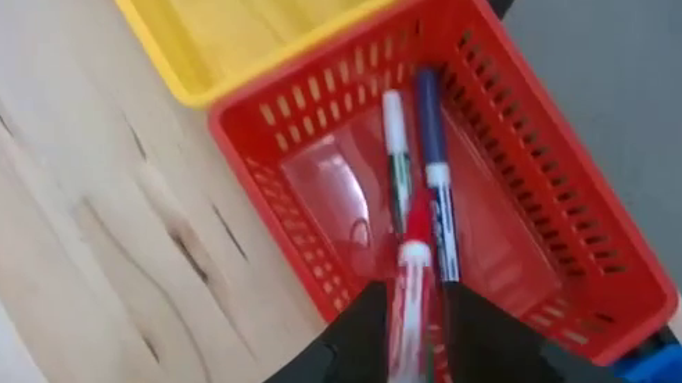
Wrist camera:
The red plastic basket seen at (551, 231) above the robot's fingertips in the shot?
yes
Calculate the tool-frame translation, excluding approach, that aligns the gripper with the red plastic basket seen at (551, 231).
right 7.4 centimeters, then down 2.3 centimeters
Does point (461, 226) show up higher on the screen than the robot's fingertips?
yes
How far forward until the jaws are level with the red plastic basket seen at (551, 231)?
about 10.0 centimeters
